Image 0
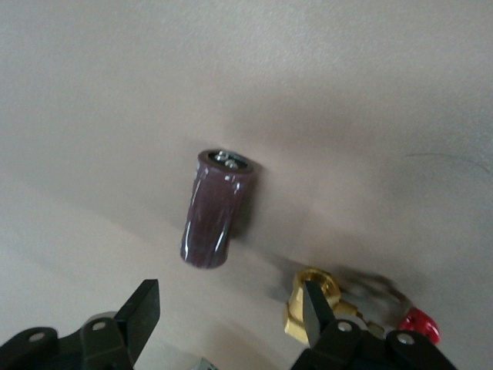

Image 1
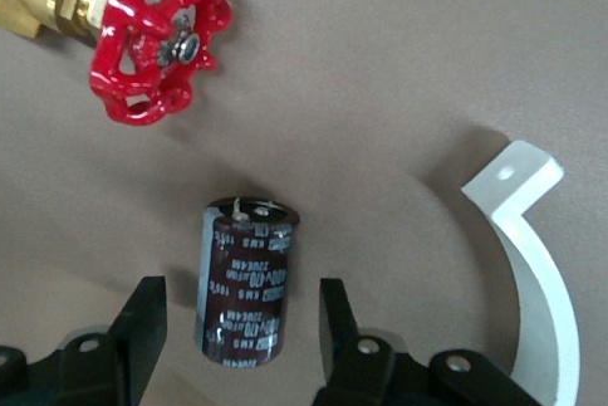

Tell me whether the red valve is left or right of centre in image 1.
left

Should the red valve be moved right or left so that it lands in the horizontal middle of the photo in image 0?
left

